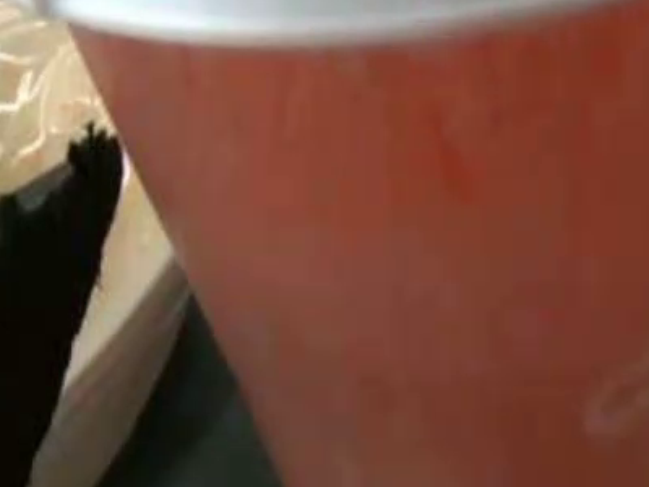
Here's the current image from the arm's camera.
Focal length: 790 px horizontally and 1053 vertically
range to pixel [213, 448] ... 9 inches.
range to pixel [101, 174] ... 5 inches.
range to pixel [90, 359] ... 7 inches.
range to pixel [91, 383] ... 7 inches.
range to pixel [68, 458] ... 8 inches.
